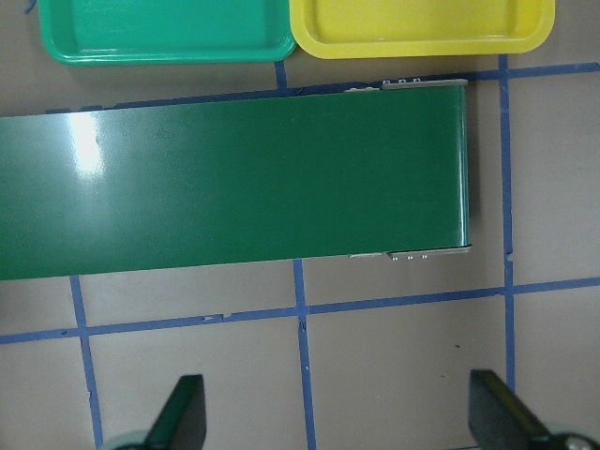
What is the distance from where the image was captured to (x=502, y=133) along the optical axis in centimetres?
47.4

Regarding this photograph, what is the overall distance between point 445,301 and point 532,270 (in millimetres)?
104

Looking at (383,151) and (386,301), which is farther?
(386,301)

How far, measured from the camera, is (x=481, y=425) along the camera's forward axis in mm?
135

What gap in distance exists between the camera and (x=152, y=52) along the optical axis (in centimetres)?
43.4

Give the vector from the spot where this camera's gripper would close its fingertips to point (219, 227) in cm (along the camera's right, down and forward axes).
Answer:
(-8.8, -5.6, 24.7)

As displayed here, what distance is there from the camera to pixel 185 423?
0.12 m

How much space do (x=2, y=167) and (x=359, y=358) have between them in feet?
1.35

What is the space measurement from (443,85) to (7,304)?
0.51 metres

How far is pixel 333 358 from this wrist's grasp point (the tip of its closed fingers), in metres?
0.36

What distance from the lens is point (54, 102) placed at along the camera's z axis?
45.6 centimetres

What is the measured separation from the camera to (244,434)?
0.51 meters

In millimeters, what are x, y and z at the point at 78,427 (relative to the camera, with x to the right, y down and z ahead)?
(-260, 235, 505)

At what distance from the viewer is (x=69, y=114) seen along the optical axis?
39.2 cm

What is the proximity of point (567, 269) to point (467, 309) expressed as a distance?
123 millimetres

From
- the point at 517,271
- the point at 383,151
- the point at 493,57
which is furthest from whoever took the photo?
the point at 517,271

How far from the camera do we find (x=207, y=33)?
449mm

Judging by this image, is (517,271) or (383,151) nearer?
(383,151)

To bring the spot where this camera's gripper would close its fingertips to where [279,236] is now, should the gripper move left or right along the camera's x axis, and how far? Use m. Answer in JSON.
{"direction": "left", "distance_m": 0.033}

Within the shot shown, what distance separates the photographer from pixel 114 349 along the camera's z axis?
493mm

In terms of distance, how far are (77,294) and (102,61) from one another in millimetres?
250

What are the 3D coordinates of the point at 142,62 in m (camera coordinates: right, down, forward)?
(-0.157, -0.161, 0.431)

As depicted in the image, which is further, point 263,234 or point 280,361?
point 280,361

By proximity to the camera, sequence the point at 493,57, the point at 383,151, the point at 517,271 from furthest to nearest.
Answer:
the point at 517,271, the point at 493,57, the point at 383,151

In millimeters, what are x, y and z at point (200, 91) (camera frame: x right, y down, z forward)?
(-107, -141, 459)

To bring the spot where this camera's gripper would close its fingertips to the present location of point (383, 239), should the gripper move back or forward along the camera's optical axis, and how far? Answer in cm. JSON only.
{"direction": "forward", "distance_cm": 25.2}

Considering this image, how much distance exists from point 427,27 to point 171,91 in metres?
0.28
